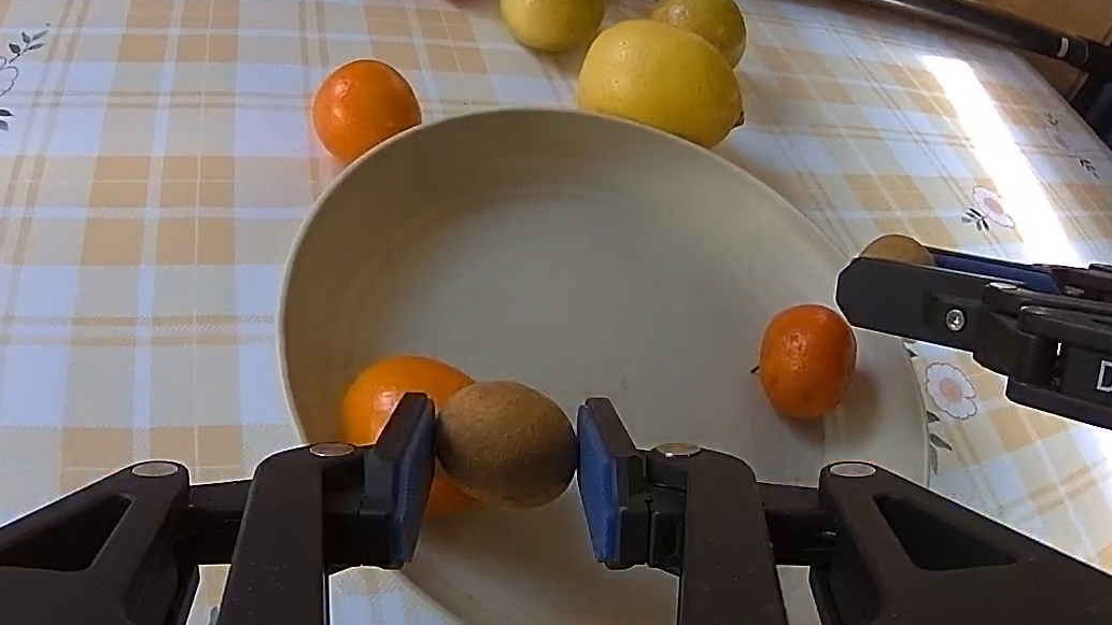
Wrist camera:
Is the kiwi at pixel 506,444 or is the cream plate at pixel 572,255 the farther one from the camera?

cream plate

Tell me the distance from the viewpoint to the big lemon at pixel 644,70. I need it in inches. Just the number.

11.3

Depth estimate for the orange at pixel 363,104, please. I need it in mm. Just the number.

258

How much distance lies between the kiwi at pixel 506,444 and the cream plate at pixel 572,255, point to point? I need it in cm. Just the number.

13.4

